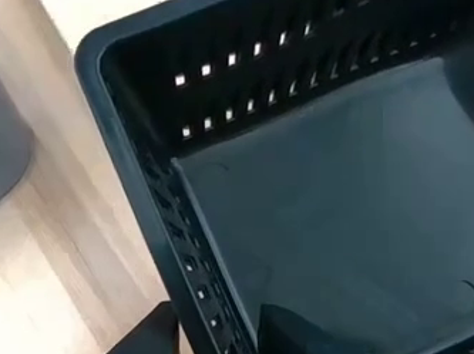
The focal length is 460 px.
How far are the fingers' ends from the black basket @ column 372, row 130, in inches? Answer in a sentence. That's about 4.2in.
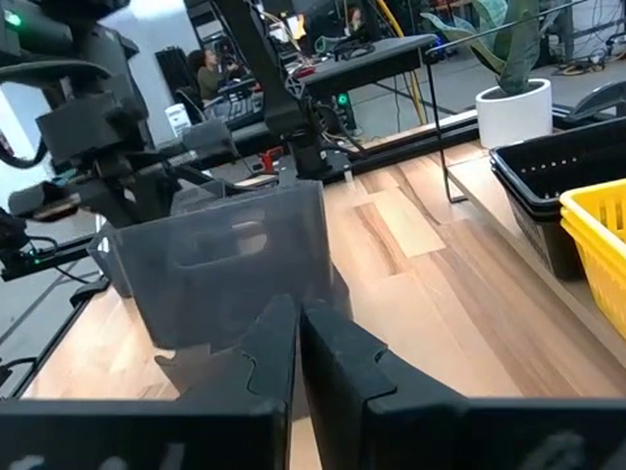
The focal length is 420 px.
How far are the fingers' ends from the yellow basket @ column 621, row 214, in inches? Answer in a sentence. That's about 8.9in.
